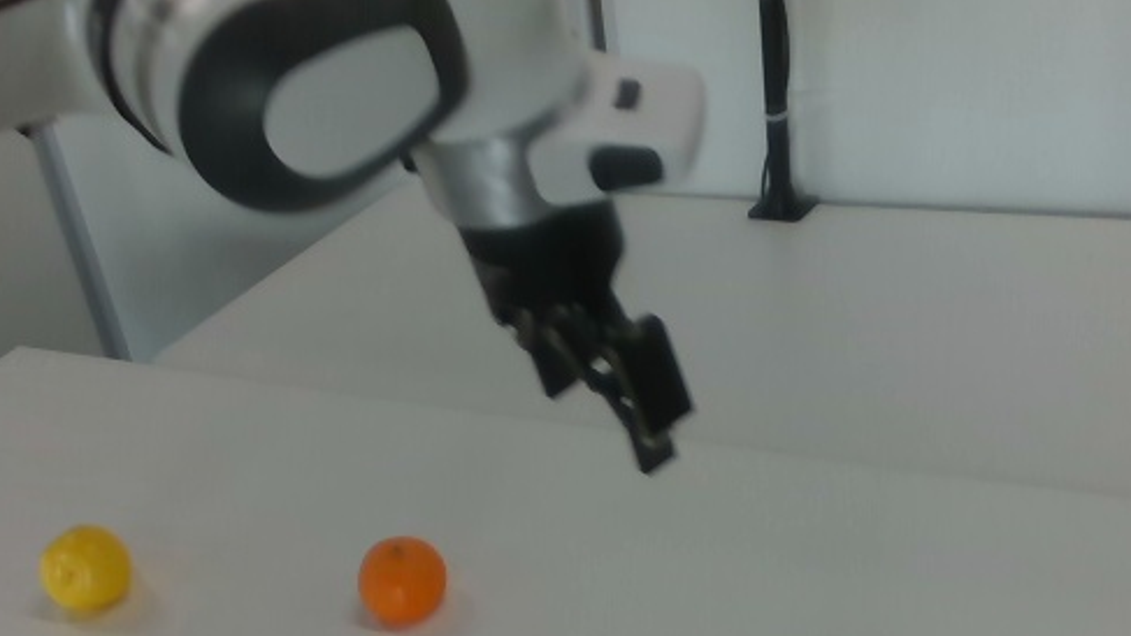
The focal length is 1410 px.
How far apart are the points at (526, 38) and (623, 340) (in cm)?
14.6
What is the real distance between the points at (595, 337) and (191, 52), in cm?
23.8
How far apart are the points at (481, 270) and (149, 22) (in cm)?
18.9
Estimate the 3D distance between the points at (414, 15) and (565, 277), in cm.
15.7
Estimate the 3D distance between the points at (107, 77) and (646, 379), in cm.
26.6
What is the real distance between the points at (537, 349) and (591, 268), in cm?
12.3
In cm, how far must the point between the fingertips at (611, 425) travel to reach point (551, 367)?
4.8
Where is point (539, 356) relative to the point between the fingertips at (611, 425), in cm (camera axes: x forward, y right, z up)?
0.3, -3.9, 3.8
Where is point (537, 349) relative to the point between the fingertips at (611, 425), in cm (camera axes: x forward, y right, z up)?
0.1, -4.0, 4.2
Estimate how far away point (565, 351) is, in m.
0.691
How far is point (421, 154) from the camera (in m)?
0.602
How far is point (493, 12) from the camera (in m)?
0.548
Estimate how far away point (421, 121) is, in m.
0.546
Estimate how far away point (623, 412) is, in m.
0.696
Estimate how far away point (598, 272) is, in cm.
65.6
